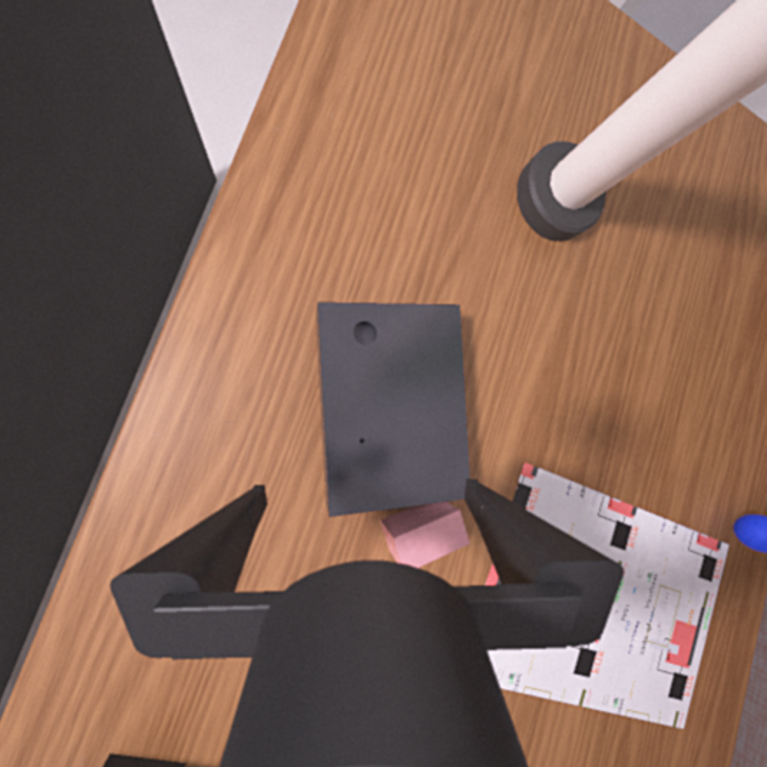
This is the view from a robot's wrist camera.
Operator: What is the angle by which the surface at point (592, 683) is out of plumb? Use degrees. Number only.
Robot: 90
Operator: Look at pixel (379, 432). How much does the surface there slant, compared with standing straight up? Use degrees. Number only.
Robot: 90
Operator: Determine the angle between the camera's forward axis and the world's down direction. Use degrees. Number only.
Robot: 16
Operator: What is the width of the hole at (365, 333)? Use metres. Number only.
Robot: 0.02
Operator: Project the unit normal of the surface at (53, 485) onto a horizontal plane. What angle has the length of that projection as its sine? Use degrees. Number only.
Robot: 90
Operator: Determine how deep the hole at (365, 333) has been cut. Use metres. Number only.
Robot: 0.01
